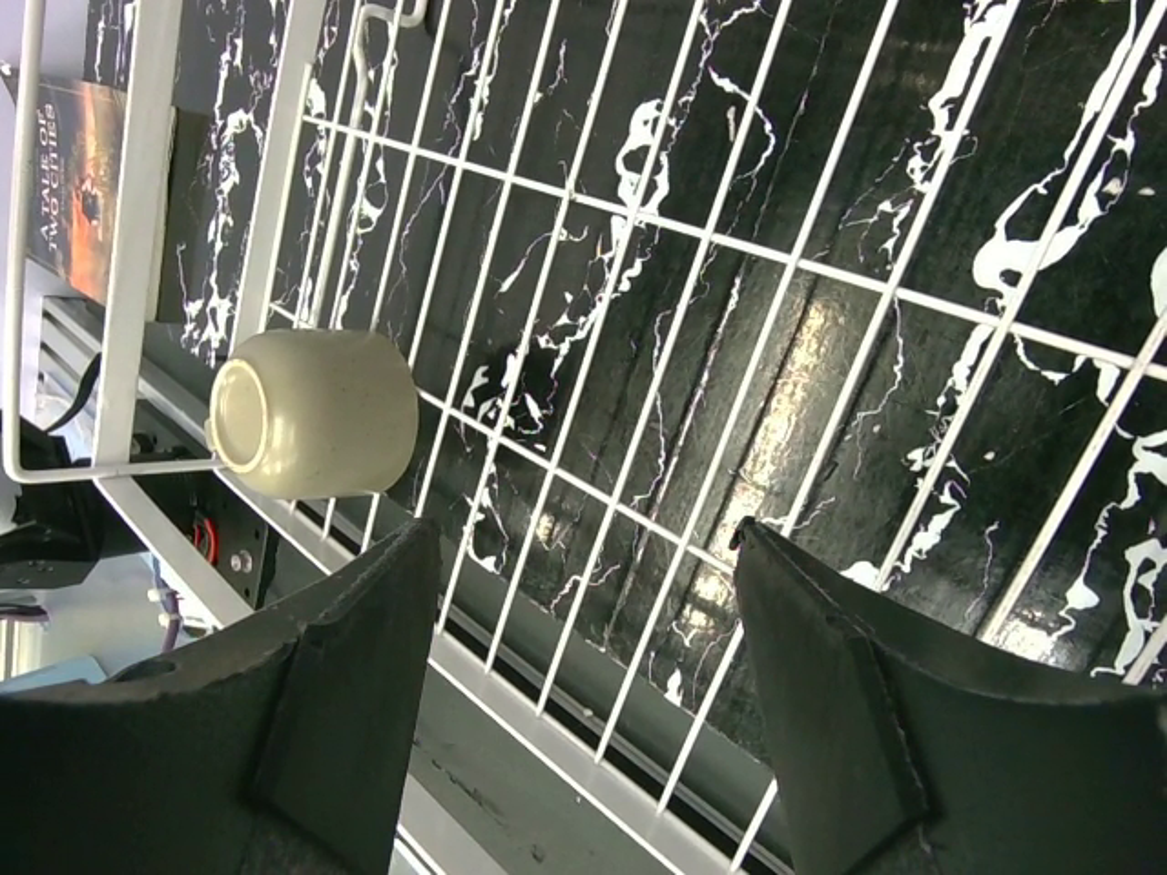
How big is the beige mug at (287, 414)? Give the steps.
Real size: about 7.3 cm
Opposite edges: (210, 414), (416, 414)
Apparent size = 416 - 210 = 206 px
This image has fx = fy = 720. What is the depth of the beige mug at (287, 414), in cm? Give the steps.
Distance from the camera = focal length * real size / apparent size = 720 * 7.3 / 206 = 25.5 cm
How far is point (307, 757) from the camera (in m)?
0.08
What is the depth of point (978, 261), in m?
0.20
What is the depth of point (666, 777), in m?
0.27
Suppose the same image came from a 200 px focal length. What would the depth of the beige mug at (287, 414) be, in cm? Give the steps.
Distance from the camera = focal length * real size / apparent size = 200 * 7.3 / 206 = 7.1 cm
